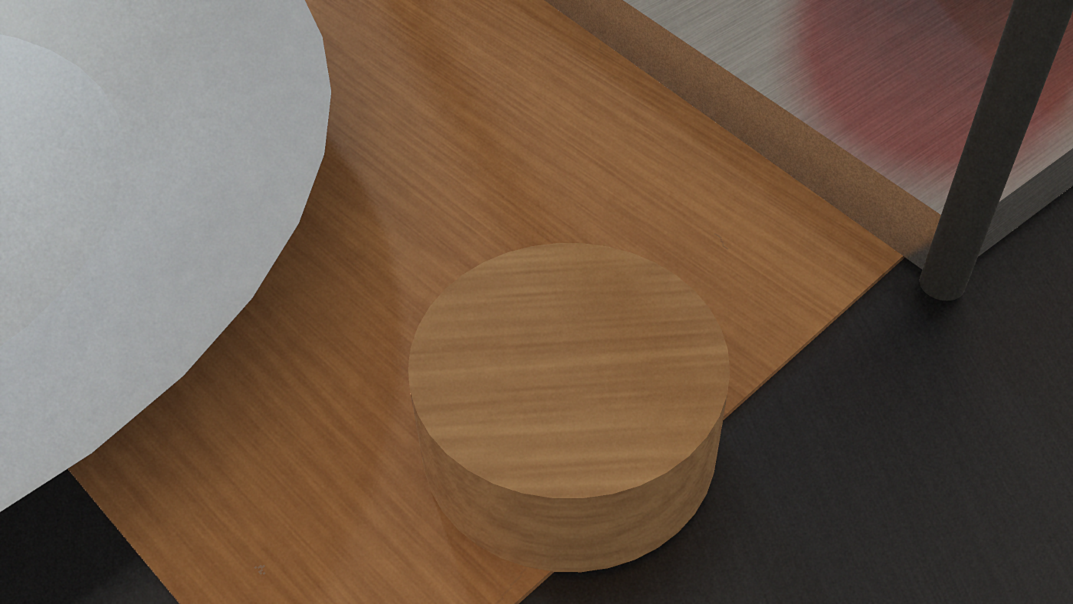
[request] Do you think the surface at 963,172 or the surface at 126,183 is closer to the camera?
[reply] surface at 963,172
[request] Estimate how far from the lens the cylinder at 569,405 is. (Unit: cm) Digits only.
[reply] 17
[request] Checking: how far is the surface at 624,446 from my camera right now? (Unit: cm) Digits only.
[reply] 17
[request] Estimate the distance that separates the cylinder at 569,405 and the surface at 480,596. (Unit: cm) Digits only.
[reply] 3
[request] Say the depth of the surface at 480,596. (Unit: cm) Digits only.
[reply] 18
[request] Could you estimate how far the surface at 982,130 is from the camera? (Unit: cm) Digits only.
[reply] 19
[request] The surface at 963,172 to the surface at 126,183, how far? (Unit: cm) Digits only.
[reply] 16
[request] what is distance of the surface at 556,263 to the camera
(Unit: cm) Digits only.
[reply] 19
